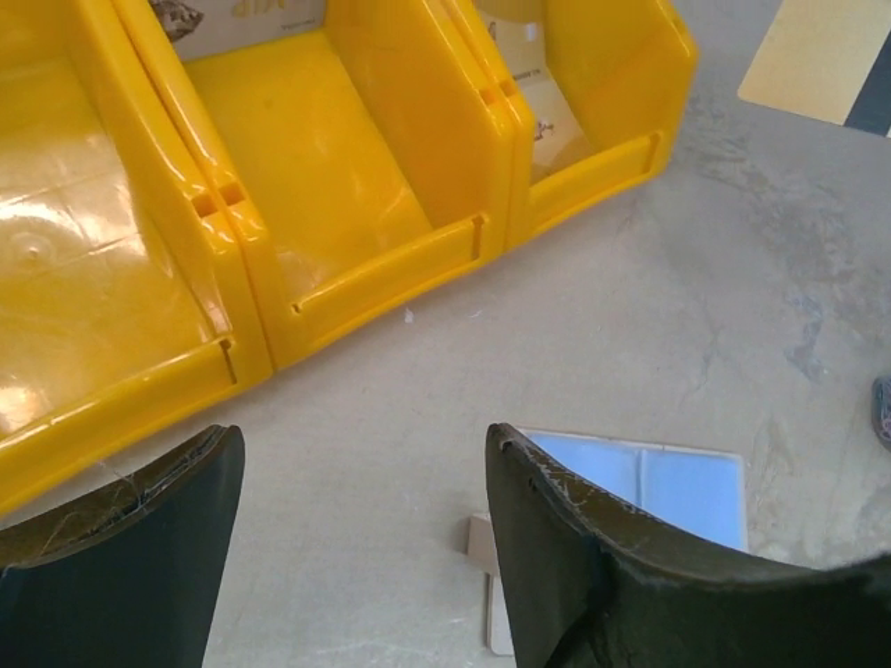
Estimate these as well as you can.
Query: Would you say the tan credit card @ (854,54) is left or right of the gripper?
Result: right
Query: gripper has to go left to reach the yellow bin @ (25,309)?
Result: Yes.
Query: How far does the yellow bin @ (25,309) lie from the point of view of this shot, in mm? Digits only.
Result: 238
